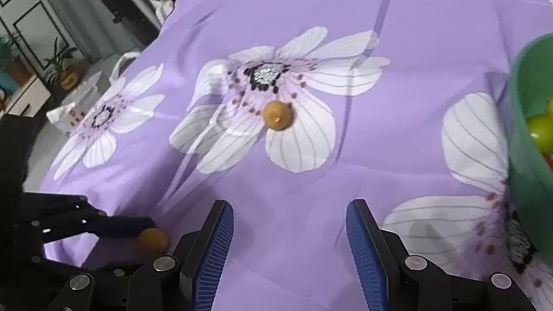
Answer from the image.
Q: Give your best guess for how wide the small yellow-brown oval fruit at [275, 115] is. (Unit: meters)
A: 0.028
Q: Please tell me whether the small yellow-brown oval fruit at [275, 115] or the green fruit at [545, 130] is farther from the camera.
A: small yellow-brown oval fruit
